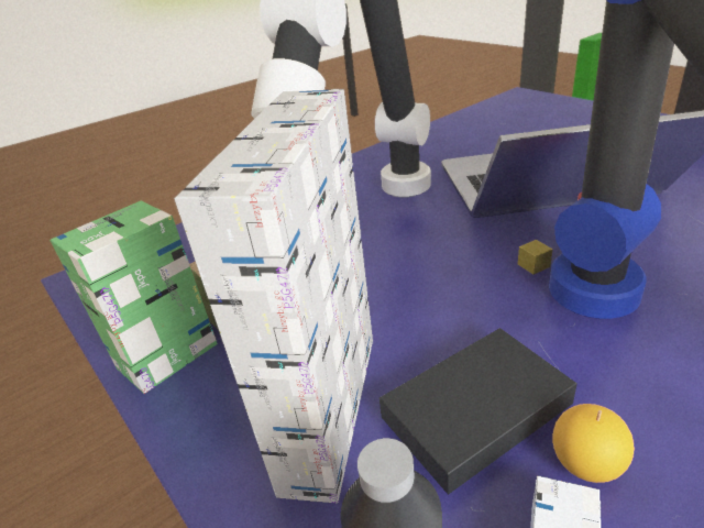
The cube at pixel 535,256 lies at roughly 63 cm from the camera.
Measured from the camera, the farther of the laptop at pixel 560,164 and the box at pixel 288,284 is the laptop.
From the spot at pixel 656,171 to the laptop at pixel 560,164 it is 17 cm.
From the camera's viewpoint, the farther of the spot at pixel 175,210 and the spot at pixel 333,119 is the spot at pixel 175,210.
Relative to the camera, the spot at pixel 180,198 sits at a depth of 27 cm.
Measured from the camera, the spot at pixel 342,10 is 57 cm away.
The direct distance between the box at pixel 288,284 and the spot at pixel 175,210 works out to 265 cm.
